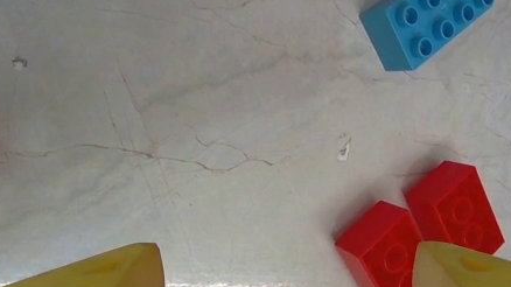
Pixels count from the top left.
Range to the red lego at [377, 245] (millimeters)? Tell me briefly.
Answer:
Roughly 196 millimetres from the viewpoint.
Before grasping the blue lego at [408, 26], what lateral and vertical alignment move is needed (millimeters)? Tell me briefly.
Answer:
Just 54 millimetres right and 12 millimetres up.
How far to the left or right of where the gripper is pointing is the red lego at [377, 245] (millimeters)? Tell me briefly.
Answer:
Probably 39 millimetres right.
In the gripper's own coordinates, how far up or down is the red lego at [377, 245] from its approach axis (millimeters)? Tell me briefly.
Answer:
The gripper should go 72 millimetres down.
